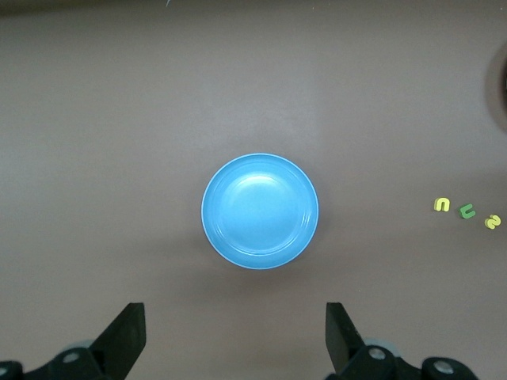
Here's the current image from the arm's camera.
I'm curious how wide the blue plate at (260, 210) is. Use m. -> approximately 0.20m
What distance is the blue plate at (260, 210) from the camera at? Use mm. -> approximately 537mm
